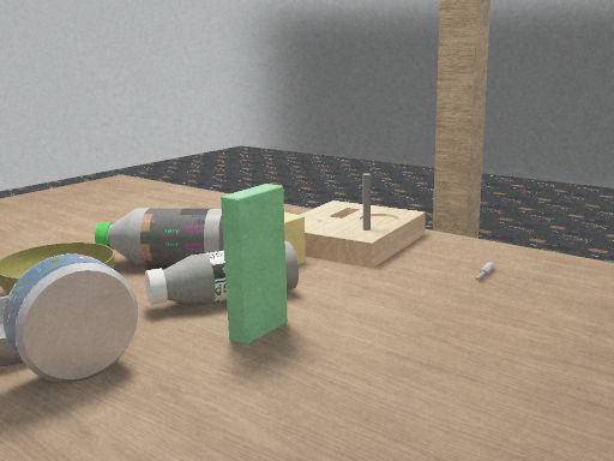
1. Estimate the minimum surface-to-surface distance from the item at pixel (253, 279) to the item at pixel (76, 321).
around 6.8 cm
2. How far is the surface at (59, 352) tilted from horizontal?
around 90 degrees
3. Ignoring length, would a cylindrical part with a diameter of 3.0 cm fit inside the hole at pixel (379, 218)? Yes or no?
yes
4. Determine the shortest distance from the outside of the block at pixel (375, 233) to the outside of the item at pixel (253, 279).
around 15.3 cm
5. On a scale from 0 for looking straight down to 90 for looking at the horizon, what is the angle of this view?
around 74 degrees
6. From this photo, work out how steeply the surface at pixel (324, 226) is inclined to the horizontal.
around 0 degrees
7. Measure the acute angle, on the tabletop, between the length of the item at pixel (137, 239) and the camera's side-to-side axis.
around 6 degrees
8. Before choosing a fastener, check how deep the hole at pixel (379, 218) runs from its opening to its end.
around 0.3 cm
